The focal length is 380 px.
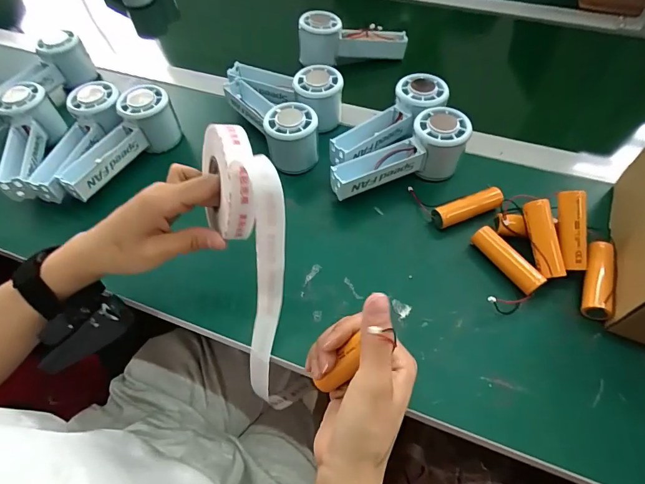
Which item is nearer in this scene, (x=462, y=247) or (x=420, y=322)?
(x=420, y=322)

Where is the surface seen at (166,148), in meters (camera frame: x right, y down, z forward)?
(-0.192, -0.115, 0.468)

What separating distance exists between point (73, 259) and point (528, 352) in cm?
36.8

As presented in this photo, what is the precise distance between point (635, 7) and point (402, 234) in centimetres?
56.0

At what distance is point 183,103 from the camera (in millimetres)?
565

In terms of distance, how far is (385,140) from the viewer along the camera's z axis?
1.392 ft

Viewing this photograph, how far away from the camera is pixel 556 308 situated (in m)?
0.34

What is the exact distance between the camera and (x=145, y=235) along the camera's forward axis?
273mm

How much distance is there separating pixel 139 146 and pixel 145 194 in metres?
0.21

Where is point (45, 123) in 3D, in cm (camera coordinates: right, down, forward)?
(-33.7, -14.4, 46.5)

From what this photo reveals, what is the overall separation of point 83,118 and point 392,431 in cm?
45.2

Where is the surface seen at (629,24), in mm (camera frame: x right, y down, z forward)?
(469, -332, 581)

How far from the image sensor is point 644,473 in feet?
0.88

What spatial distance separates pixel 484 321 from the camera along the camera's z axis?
33.6 cm

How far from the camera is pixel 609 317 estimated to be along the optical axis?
31.5 centimetres

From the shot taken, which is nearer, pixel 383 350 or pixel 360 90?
pixel 383 350

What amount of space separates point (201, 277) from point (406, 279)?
0.651 ft

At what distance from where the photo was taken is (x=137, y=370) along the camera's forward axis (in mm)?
477

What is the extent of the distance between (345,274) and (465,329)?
11.7 cm

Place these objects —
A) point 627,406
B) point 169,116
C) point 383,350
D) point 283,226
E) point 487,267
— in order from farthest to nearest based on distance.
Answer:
point 169,116 > point 487,267 > point 627,406 > point 283,226 > point 383,350

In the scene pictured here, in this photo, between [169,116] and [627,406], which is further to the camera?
[169,116]

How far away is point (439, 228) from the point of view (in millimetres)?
389

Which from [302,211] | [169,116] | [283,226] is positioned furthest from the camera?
[169,116]
